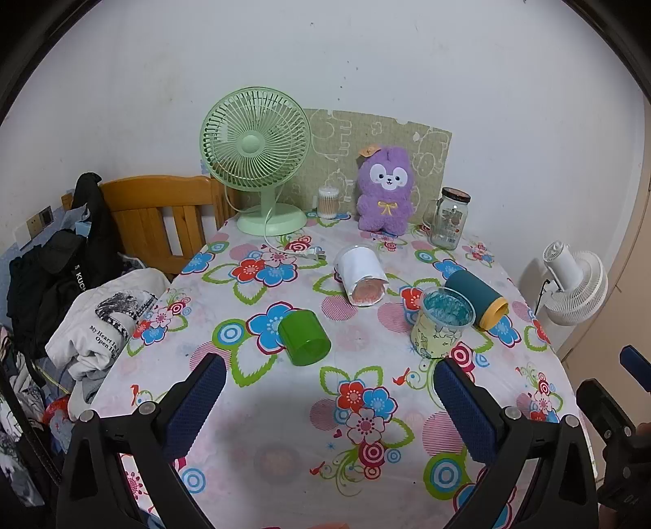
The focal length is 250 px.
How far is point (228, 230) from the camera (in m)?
0.56
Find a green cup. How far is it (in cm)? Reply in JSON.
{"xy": [306, 340], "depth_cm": 26.7}
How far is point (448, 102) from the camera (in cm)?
46.8
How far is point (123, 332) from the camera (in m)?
0.39
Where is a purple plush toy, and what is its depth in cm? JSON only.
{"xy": [385, 180], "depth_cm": 54.6}
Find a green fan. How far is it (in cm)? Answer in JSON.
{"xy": [256, 134], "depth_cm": 38.1}
